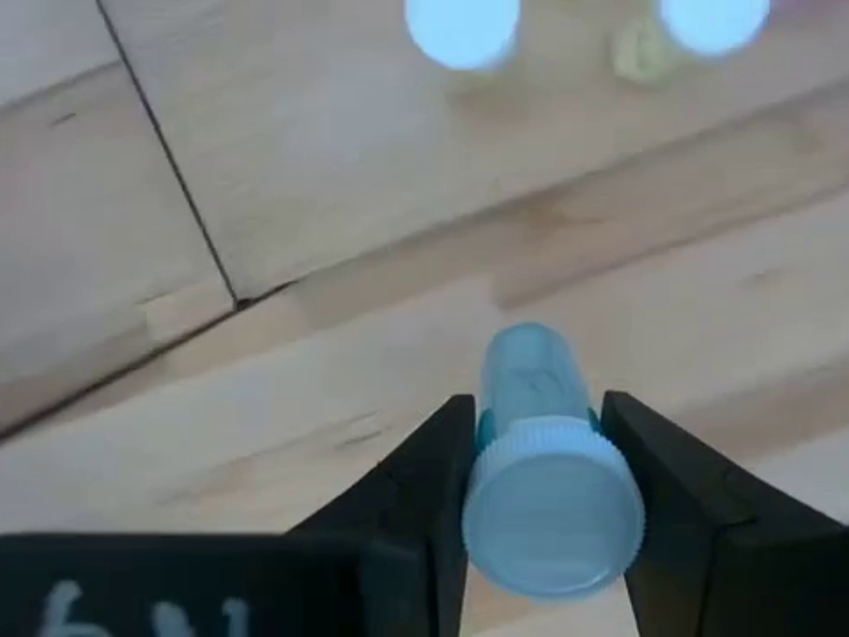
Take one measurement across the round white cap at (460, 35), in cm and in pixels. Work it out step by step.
True size ~ 2.5 cm
Edge pixels: (411, 35), (515, 35)
Size in pixels = 515 - 411 = 104 px
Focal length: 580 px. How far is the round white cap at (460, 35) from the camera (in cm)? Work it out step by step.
Depth = focal length * true size / size in pixels = 580 * 2.5 / 104 = 13.9 cm
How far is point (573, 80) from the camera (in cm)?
23.6
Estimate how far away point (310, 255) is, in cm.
24.9
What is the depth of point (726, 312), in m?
0.261
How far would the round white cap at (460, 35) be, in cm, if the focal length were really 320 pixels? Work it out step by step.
Depth = focal length * true size / size in pixels = 320 * 2.5 / 104 = 7.7 cm
